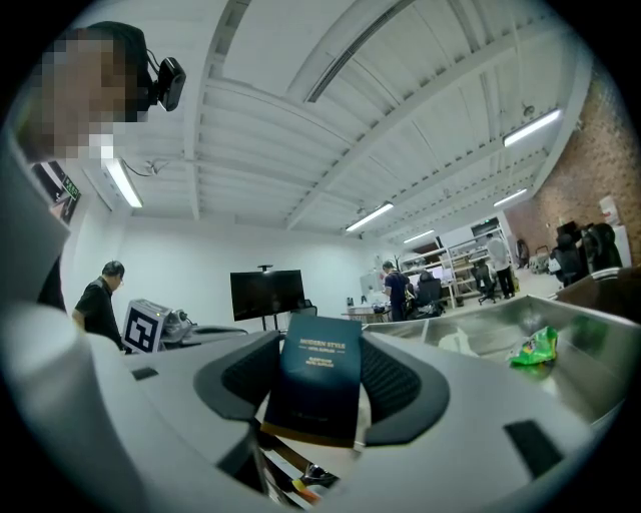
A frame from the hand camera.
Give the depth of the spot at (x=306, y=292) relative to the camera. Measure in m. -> 3.039m
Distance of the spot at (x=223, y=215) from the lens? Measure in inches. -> 102.1in
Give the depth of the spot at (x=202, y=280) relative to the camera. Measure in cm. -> 211.8cm
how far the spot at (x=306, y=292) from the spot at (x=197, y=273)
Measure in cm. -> 203.2cm
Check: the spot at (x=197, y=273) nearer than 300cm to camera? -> yes
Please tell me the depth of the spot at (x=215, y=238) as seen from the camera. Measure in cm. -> 241.4cm
